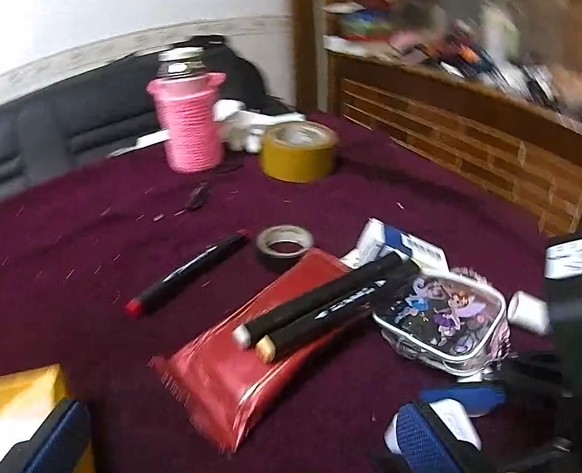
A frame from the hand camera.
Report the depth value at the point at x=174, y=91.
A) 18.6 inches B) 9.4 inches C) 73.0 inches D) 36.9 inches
A

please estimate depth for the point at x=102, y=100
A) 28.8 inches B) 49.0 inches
B

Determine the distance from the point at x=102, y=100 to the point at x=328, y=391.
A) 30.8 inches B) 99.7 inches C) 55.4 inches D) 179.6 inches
C

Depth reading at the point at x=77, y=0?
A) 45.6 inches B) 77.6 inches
A

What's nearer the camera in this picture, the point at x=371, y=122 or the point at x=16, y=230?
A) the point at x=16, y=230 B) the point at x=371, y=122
A

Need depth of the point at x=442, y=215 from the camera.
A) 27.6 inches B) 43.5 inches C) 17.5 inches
C

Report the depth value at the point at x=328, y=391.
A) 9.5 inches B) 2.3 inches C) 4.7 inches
A

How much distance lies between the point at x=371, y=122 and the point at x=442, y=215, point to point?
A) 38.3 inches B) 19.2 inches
A

